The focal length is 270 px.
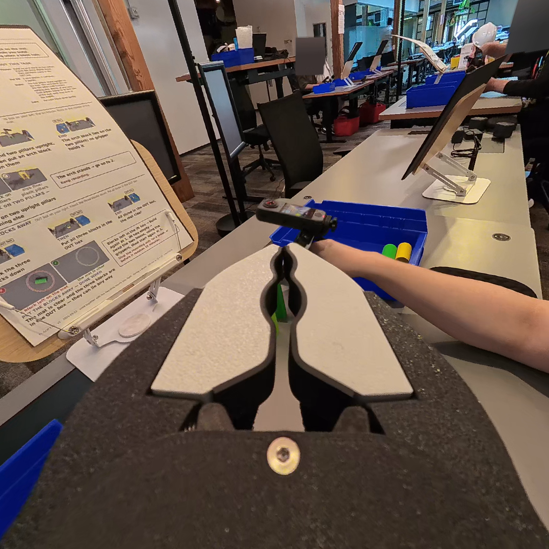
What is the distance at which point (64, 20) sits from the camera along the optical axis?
307.2 cm

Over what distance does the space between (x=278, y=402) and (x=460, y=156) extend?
131.3 cm

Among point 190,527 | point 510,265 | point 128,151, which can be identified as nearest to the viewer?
point 190,527

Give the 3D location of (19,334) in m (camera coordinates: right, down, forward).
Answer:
(-0.328, 0.075, 0.373)

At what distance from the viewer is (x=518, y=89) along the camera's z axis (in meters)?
1.429

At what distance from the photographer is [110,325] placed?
60.2 cm

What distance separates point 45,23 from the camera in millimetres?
2981

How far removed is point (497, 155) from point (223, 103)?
3.736ft

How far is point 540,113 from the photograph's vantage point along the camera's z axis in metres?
1.438

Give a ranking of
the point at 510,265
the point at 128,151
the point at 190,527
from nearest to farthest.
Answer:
the point at 190,527
the point at 128,151
the point at 510,265

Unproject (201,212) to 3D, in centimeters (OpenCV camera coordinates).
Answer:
(-76.4, -66.3, 290.9)

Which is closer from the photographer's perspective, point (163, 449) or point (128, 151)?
point (163, 449)

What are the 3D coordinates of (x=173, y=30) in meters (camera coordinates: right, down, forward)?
(-1.660, -4.051, 4.443)

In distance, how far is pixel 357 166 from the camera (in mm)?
1268

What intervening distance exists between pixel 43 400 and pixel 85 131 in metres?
0.448

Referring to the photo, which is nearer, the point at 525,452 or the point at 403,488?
the point at 403,488

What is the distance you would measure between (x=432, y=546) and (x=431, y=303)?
16.54 inches

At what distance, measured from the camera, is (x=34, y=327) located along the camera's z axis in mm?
381

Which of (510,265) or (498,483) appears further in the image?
(510,265)

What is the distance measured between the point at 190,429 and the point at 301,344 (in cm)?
3.3

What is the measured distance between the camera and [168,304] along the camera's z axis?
0.627 metres

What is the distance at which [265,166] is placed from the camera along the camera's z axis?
3430mm

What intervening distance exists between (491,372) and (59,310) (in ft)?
2.041
